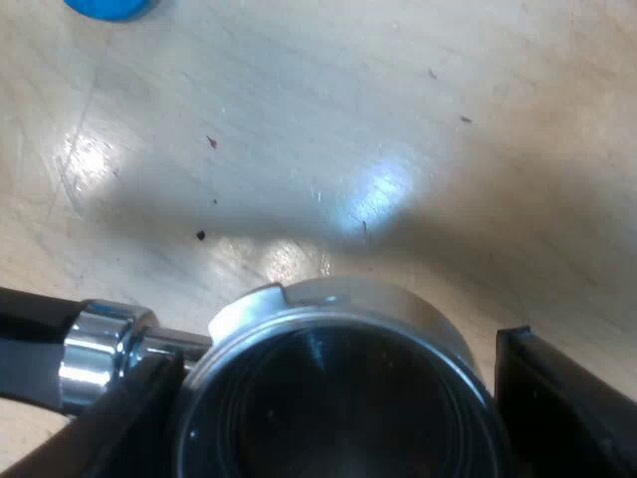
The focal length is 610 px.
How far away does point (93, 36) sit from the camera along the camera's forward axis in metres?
0.252

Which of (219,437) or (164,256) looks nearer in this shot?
(219,437)

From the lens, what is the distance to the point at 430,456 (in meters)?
0.124

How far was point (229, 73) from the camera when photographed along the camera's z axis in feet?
0.797

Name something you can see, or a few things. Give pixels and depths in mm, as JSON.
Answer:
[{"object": "holder", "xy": [339, 408], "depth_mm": 124}]

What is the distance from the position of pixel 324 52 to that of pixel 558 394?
0.586 ft

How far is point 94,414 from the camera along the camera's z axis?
0.083 metres

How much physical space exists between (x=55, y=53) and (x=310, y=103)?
11.1 centimetres

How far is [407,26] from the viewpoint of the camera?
22.7cm

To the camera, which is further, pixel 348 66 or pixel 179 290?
pixel 179 290

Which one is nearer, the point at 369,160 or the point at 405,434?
the point at 405,434

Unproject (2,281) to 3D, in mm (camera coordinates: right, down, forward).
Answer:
(-146, 14, 276)

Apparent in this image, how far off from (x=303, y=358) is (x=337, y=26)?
0.503 ft

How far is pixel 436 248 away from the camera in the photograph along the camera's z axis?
23.6 cm

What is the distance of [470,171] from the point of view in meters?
0.230

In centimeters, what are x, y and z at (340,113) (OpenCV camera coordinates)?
(0.5, -5.3, 23.6)

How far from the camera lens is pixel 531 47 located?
0.220m

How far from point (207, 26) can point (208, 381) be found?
0.595 ft
